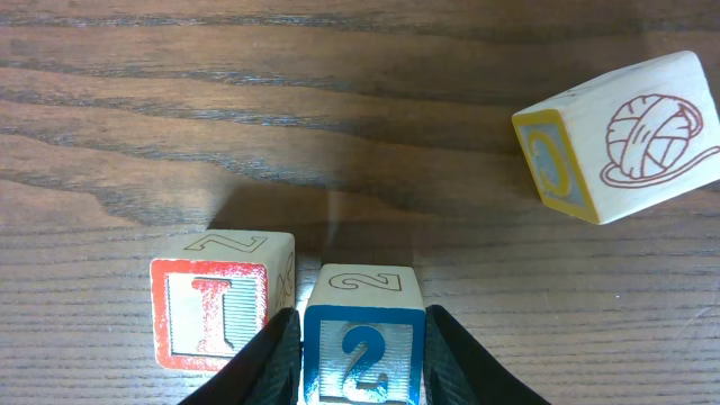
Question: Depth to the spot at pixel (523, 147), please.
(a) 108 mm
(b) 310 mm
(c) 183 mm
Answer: a

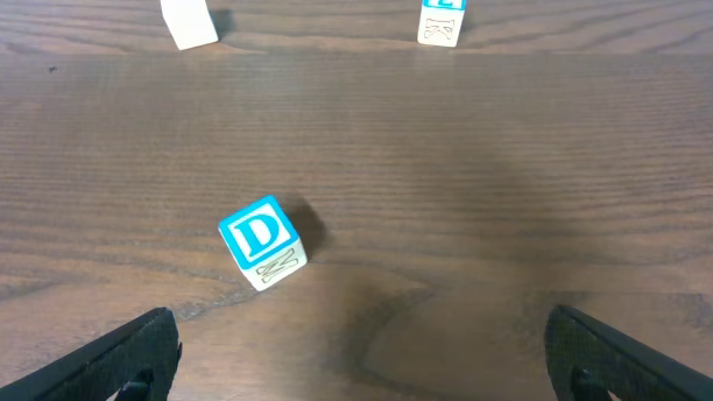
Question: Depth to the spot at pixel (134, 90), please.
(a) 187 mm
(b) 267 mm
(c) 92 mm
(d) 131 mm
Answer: b

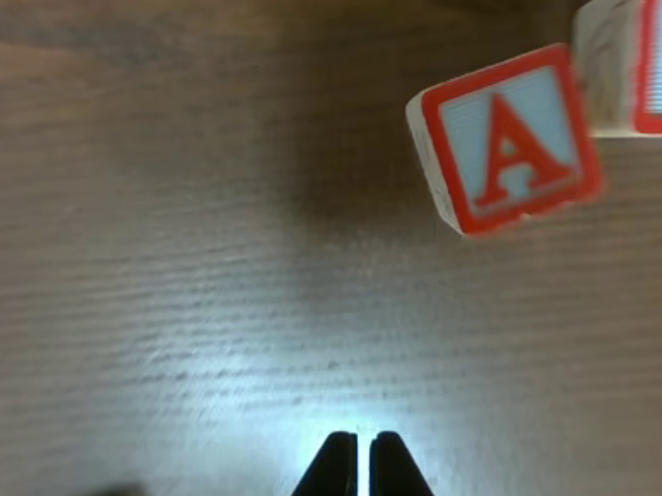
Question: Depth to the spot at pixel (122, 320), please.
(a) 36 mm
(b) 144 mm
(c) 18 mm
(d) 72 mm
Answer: b

